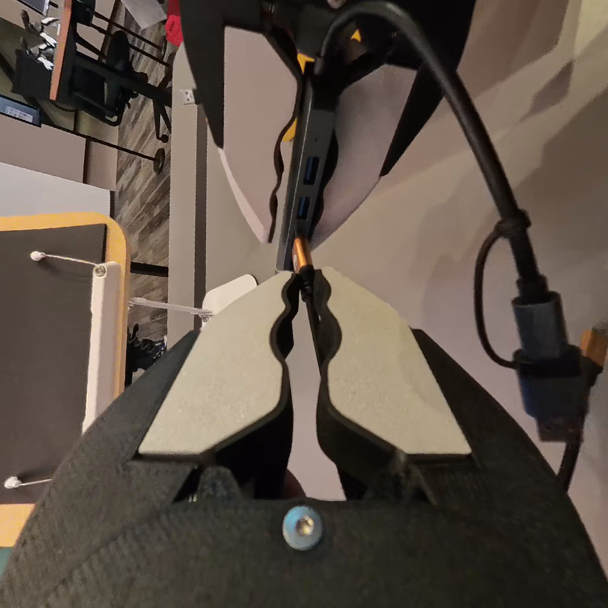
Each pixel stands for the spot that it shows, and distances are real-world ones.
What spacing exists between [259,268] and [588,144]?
1.116 ft

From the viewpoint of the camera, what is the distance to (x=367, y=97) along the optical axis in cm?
12.0

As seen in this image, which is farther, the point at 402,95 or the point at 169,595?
the point at 402,95

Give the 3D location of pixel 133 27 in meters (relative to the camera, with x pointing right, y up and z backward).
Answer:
(-2.243, 3.637, -4.300)

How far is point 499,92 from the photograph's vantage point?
0.225m

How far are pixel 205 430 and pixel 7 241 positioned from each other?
0.447m

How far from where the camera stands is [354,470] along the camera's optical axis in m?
0.072

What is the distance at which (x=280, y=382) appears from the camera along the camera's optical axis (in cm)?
7.8

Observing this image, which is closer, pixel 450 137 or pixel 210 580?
pixel 210 580

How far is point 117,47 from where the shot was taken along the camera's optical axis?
2.310m

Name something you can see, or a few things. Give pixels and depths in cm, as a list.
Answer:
- dark grey hub (306, 179): 13.5 cm
- blue-grey connector (541, 370): 9.6 cm

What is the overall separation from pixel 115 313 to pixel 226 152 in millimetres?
278

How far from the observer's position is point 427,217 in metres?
0.260

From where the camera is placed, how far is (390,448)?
0.064 metres

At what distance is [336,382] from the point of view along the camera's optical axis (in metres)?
0.078

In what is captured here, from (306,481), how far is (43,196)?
16.652 ft

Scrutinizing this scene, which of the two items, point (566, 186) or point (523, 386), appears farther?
point (566, 186)

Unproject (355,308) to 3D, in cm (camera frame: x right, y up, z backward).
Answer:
(1.6, -0.2, -10.2)
